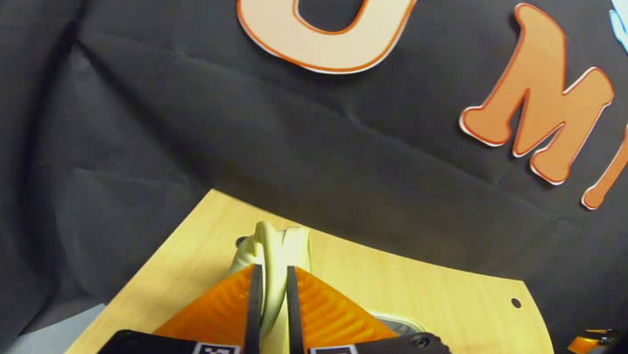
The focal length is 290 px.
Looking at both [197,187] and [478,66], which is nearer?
[478,66]

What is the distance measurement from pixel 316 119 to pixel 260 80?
12.8 centimetres

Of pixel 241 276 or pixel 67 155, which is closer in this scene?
pixel 241 276

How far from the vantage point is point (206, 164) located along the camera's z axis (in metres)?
0.61

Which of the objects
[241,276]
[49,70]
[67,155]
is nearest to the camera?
[241,276]

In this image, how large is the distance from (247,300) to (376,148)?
45.4 centimetres

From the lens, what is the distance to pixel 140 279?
15.38 inches

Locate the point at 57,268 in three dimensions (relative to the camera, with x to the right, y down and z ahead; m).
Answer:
(-0.792, 0.373, 0.576)

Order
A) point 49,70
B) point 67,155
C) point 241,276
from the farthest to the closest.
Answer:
point 67,155, point 49,70, point 241,276

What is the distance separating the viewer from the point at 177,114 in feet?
1.73

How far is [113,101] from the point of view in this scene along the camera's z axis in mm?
505

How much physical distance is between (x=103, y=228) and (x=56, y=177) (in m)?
0.22

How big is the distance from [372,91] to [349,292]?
20.83 inches

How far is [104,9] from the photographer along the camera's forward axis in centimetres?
36.4

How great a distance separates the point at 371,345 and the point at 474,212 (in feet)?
2.10

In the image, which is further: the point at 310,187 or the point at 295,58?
the point at 310,187

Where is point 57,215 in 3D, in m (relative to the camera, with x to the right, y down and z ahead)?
(-0.717, 0.155, 0.556)

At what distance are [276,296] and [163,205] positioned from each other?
67.3cm

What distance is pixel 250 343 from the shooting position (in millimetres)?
74

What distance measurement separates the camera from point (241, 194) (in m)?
0.67

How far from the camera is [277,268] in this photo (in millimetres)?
138

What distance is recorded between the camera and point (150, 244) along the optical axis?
0.70 metres

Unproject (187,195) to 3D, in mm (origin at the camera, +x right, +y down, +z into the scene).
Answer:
(-331, 61, 691)
